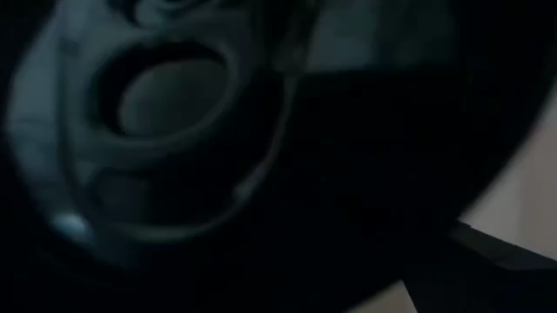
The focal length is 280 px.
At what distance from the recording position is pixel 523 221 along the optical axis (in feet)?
0.497

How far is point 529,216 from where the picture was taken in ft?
0.499

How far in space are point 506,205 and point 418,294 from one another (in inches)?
4.41

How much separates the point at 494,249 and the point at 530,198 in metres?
0.127

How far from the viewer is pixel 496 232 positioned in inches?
5.97

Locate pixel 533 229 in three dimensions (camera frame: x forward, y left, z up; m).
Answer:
(0.149, -0.136, -0.038)

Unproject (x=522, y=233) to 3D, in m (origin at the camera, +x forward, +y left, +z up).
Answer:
(0.149, -0.130, -0.040)

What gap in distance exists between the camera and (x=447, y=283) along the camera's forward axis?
0.237 feet

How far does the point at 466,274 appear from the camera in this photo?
0.217 ft

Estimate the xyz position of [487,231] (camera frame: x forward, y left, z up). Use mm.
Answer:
(153, -114, -40)

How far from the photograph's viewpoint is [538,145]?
165 millimetres

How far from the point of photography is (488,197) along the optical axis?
0.522 ft

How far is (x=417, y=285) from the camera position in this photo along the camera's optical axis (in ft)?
0.277

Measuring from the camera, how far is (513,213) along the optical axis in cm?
15.4
